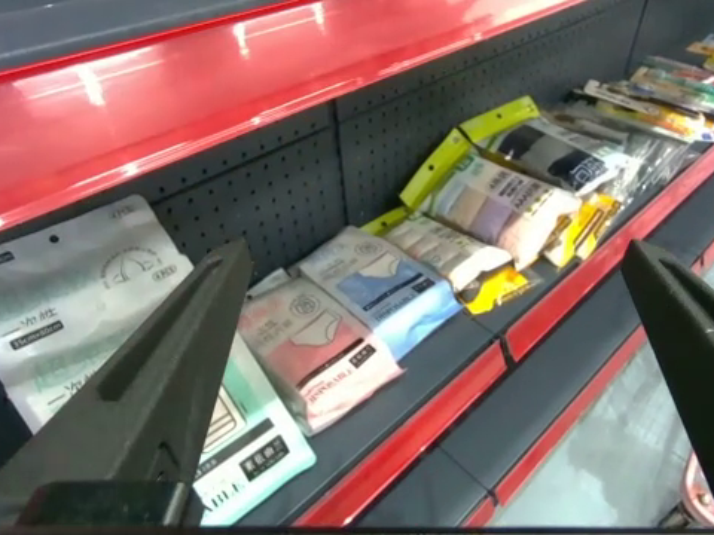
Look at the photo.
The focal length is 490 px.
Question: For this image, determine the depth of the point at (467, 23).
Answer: I'd estimate 254 mm.

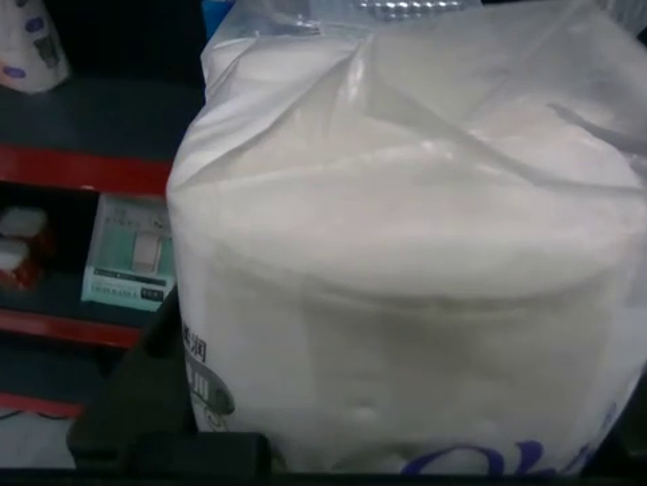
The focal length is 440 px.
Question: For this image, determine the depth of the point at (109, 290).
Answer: I'd estimate 830 mm.

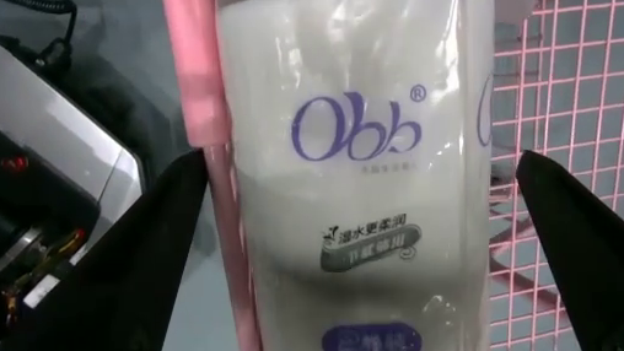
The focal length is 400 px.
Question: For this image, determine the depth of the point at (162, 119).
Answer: I'd estimate 734 mm.

